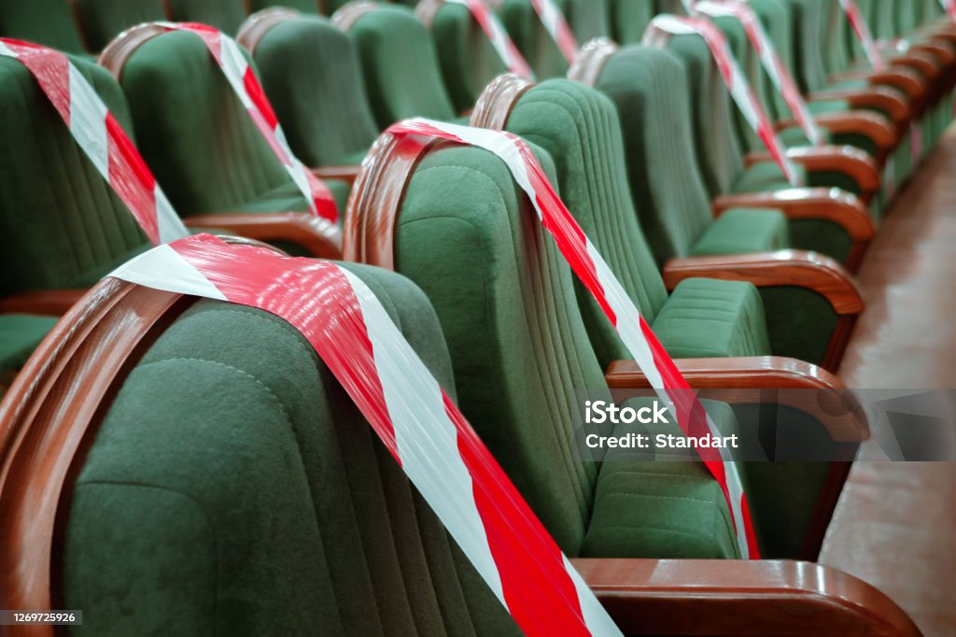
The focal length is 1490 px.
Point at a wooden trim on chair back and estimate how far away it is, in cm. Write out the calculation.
Location: (380, 199)
Opposite edges: (359, 262), (400, 136)
Span in the image = sqrt((400 - 359)^2 + (262 - 136)^2) = 133 px
Physical span: about 16.9 cm
Distance from the camera = focal length * physical span / span in the image = 1490 * 16.9 / 133 = 189.3 cm
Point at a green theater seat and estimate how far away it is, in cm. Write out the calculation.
Location: (262, 493)
Opposite edges: (82, 463), (503, 608)
Span in the image = sqrt((503 - 82)^2 + (608 - 463)^2) = 445 px
Physical span: about 39.9 cm
Distance from the camera = focal length * physical span / span in the image = 1490 * 39.9 / 445 = 133.6 cm
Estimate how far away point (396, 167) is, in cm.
194.4
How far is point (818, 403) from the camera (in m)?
2.33
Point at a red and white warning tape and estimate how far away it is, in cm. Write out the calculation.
Location: (604, 299)
Opposite edges: (421, 119), (757, 555)
Span in the image = sqrt((757 - 421)^2 + (555 - 119)^2) = 550 px
Physical span: about 79.5 cm
Distance from the camera = focal length * physical span / span in the image = 1490 * 79.5 / 550 = 215.4 cm
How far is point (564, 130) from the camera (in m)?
2.34
